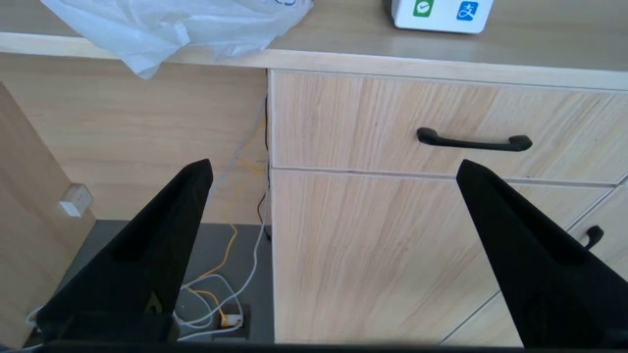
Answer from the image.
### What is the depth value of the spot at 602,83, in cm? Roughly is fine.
It's about 31 centimeters away.

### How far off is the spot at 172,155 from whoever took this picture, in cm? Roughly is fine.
101 centimeters from the camera.

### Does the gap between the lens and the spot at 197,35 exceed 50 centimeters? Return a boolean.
False

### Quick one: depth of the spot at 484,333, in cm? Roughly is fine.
Its depth is about 86 centimeters.

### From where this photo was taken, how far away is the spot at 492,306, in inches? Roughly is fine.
Depth: 28 inches.

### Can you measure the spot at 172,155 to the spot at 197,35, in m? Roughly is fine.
The distance is about 0.85 meters.

